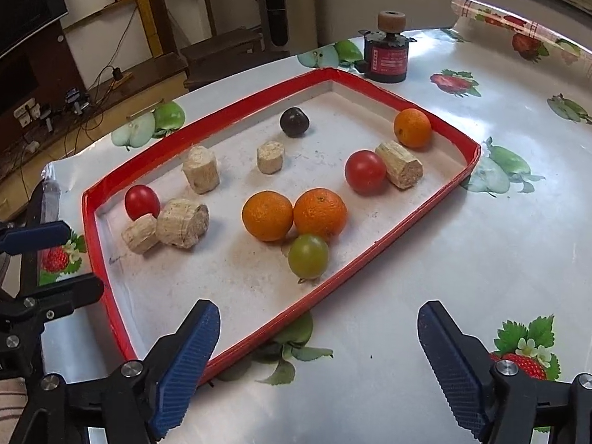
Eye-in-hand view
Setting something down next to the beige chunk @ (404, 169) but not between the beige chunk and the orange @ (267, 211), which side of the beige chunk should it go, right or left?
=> Right.
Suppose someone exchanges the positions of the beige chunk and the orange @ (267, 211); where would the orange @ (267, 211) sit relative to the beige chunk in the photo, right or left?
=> Right.
